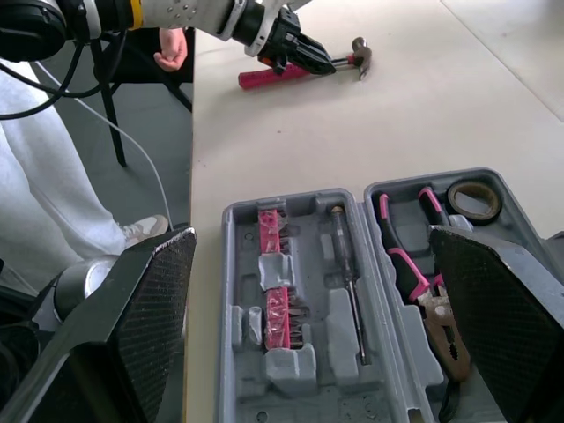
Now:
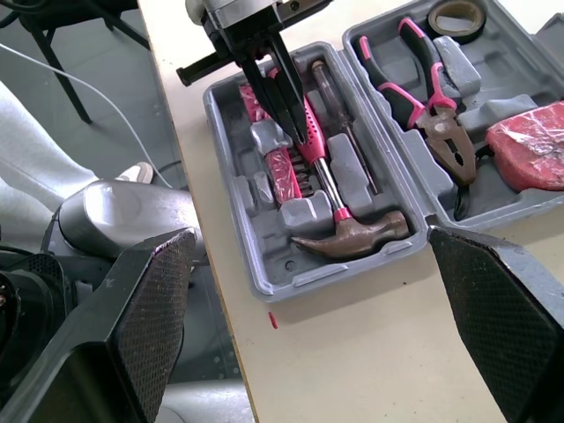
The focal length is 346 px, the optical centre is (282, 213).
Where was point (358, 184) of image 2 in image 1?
[348, 350]
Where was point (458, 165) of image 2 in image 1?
[452, 358]
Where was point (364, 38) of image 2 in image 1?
[384, 196]
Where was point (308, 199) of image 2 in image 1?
[295, 352]
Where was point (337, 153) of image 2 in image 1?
[334, 309]
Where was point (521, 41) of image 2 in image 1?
[531, 241]
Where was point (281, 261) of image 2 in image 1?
[254, 409]
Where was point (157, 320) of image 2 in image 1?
on the gripper
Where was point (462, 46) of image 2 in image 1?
[475, 227]
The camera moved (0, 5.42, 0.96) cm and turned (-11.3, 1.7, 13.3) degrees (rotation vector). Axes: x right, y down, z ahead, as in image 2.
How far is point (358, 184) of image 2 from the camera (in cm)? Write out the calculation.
In image 1: (348, 350)
Lens distortion: small
Without the rotation = (348, 350) rotated by (11.3, -1.7, -13.3) degrees = (355, 260)
Shift in y = 260 - 184 = 76 px
Pixels from centre = 260 - 213 = 47 px
Depth = (focal length * move down - pixels from centre * move ahead) / shift = (346 * 5.42 - 47 * 0.96) / 76 = (1875.32 - 45.12) / 76 = 1830.2 / 76 = 24.1 cm
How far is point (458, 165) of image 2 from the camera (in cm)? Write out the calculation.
In image 1: (452, 358)
Lens distortion: small
Without the rotation = (452, 358) rotated by (11.3, -1.7, -13.3) degrees = (451, 244)
Shift in y = 244 - 165 = 79 px
Pixels from centre = 244 - 213 = 31 px
Depth = (focal length * move down - pixels from centre * move ahead) / shift = (346 * 5.42 - 31 * 0.96) / 79 = (1875.32 - 29.76) / 79 = 1845.56 / 79 = 23.4 cm
